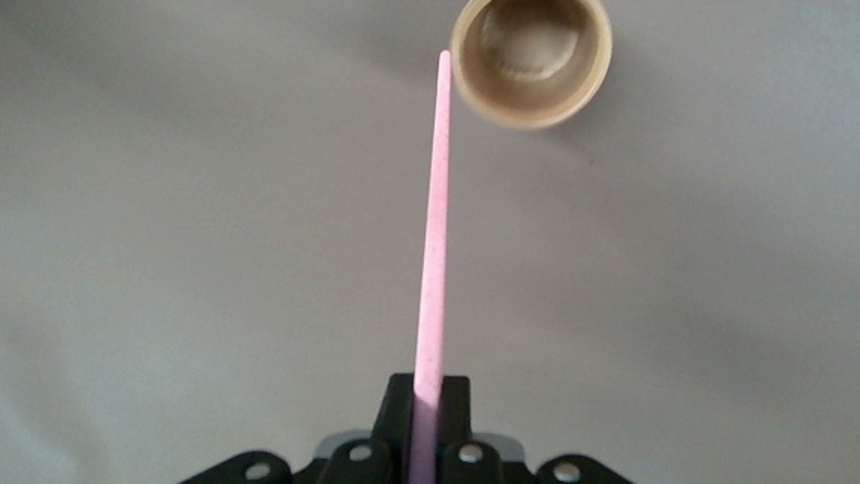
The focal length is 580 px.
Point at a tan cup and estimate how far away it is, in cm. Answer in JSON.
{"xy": [532, 36], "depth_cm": 40.6}
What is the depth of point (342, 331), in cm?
51.9
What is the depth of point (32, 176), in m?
0.492
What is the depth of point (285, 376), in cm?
54.3
